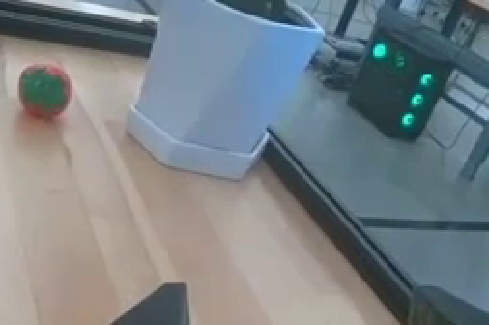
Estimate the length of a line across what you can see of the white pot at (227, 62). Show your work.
Actual size ≈ 13.7 cm
Edge pixels: (200, 172), (242, 12)
Size in the image = √((242 − 200)² + (172 − 12)²) = 165 px
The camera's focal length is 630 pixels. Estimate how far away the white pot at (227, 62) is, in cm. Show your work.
Distance = focal length × actual size ÷ size in the image = 630 × 13.7 ÷ 165 = 52.3 cm
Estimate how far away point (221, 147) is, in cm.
53.5
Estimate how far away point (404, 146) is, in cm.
334.7
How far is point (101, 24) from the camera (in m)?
0.754
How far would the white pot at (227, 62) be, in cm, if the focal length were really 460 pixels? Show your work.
Distance = focal length × actual size ÷ size in the image = 460 × 13.7 ÷ 165 = 38.2 cm
